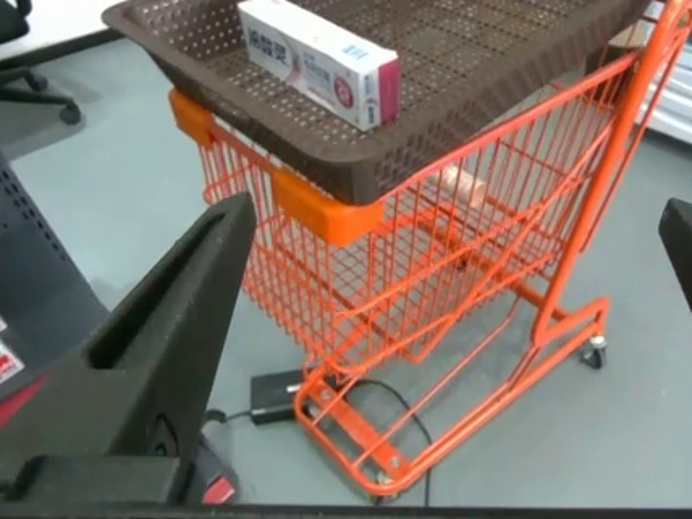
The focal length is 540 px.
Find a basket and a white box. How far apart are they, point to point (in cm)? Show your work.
Basket: pixel (443, 147), depth ~ 39.7 cm
White box: pixel (319, 60), depth ~ 43.2 cm
Offset in the image plane ~ 12.6 cm
Depth offset = 43.2 - 39.7 = 3.5 cm
Distance = sqrt(offset in the image plane**2 + depth offset**2) = sqrt(12.6**2 + 3.5**2) = 13.1 cm
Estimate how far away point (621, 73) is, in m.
0.559
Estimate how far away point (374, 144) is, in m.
0.332
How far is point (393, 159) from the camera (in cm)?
35.1
